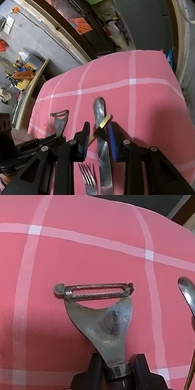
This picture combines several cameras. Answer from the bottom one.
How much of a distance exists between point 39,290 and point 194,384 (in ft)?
0.463

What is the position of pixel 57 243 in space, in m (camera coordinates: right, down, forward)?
(-0.032, -0.038, 0.137)

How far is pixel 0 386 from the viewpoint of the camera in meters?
0.092

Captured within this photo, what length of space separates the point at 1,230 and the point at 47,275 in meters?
0.057

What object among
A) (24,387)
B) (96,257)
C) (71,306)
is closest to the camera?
(24,387)

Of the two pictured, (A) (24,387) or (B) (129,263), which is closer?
(A) (24,387)

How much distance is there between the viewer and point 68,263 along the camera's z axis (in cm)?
13.4

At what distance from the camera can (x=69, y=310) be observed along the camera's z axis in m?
0.122

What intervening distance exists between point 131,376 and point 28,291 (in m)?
0.086

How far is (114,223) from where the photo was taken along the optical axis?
0.171 meters

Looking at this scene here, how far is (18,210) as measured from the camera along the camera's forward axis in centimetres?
14.3

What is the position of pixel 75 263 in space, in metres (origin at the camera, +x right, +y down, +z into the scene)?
(-0.017, -0.021, 0.136)

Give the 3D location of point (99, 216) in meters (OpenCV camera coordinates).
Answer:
(0.000, -0.074, 0.170)

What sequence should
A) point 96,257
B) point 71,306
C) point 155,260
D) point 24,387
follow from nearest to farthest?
1. point 24,387
2. point 71,306
3. point 96,257
4. point 155,260

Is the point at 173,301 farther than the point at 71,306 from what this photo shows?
Yes

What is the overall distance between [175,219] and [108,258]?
74.1 cm

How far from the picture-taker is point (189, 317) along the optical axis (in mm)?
150

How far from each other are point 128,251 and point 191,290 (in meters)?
0.071

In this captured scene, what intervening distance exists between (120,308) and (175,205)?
3.535 feet

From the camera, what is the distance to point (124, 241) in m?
0.162

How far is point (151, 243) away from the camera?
173 mm

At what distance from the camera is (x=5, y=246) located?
0.407 feet

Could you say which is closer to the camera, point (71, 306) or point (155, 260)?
point (71, 306)
